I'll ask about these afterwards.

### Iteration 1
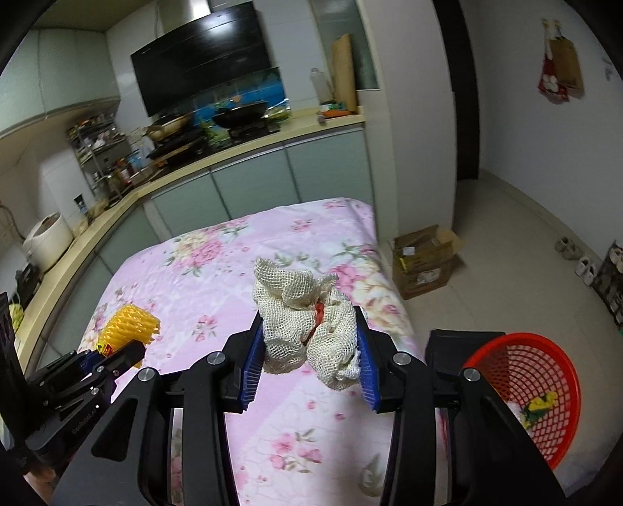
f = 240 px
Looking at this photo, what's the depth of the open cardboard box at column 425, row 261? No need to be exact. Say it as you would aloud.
ninety-five centimetres
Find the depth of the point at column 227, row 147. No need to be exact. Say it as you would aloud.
one hundred two centimetres
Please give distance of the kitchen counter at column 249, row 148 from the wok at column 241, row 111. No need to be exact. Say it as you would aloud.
twenty-four centimetres
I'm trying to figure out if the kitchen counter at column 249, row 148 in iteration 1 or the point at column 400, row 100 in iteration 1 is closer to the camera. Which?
the point at column 400, row 100 in iteration 1

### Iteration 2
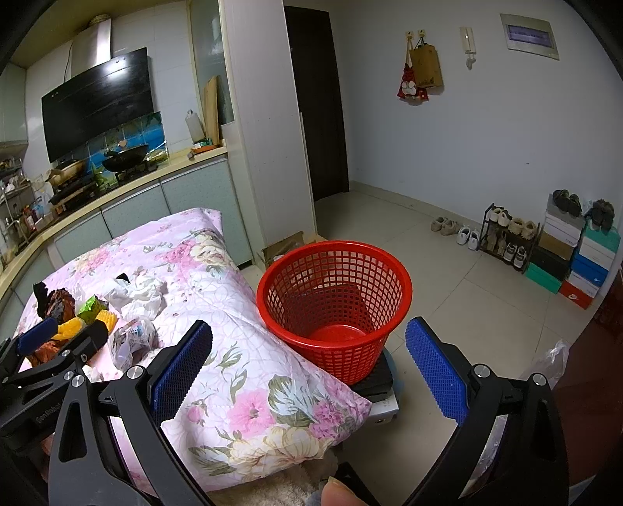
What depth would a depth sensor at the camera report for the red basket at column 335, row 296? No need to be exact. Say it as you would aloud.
forty-one centimetres
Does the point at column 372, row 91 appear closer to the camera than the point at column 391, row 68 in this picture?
no
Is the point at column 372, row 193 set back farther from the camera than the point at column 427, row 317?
yes
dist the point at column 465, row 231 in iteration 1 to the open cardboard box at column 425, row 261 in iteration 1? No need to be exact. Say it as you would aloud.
sixty-six centimetres
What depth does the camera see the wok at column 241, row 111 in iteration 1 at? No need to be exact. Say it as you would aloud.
ninety-nine centimetres
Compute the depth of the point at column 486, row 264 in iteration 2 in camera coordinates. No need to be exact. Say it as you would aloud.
one hundred twenty-three centimetres
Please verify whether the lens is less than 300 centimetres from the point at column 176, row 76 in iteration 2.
yes
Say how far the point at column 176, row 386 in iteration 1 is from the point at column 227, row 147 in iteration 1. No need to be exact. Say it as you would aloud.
one hundred seventeen centimetres
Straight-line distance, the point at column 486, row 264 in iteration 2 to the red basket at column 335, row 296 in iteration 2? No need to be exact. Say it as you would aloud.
one hundred thirty-seven centimetres
